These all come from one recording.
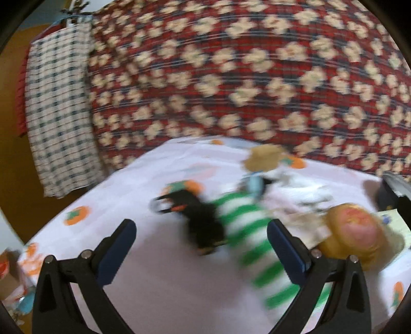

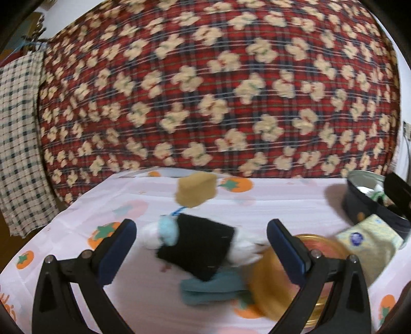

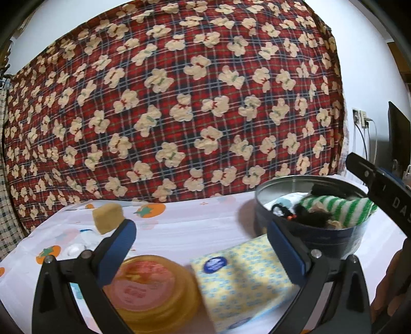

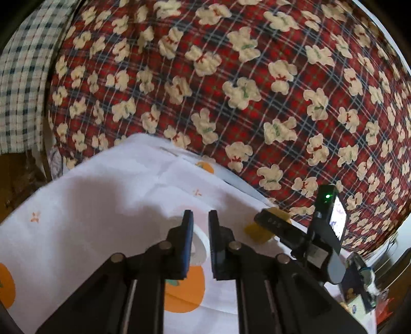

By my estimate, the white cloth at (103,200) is 0.183 metres from the camera.
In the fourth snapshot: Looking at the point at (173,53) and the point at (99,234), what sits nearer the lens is the point at (99,234).
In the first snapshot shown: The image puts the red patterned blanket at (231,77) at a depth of 0.372 metres.
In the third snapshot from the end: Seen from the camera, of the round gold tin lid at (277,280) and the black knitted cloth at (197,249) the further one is the black knitted cloth.
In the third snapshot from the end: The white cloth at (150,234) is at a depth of 0.245 metres.
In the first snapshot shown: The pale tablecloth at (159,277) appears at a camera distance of 0.151 metres.
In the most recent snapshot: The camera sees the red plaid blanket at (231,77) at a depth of 0.261 metres.
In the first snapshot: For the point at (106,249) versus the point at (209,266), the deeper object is the point at (209,266).
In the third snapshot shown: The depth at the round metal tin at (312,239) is 0.159 metres.
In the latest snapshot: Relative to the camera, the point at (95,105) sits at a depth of 0.372 metres.
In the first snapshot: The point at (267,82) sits 0.341 metres from the camera.
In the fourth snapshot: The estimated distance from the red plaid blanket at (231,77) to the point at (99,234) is 0.335 metres.
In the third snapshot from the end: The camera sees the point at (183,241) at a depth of 0.199 metres.
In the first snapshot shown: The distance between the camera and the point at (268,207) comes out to 0.193 metres.
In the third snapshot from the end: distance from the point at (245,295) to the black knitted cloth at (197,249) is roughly 0.085 metres
